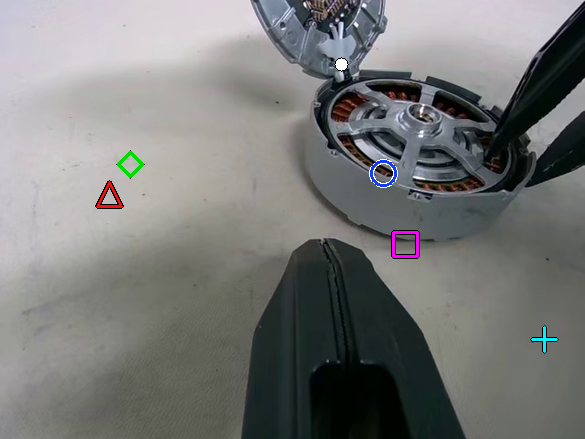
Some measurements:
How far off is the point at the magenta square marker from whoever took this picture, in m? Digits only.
0.142
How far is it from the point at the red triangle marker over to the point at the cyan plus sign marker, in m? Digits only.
0.168
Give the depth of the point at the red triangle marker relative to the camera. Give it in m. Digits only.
0.144
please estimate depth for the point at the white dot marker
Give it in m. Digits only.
0.161
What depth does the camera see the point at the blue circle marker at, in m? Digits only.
0.134
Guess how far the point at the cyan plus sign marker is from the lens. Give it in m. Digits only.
0.119
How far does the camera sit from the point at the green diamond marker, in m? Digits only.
0.156
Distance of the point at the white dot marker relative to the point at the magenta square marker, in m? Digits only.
0.085
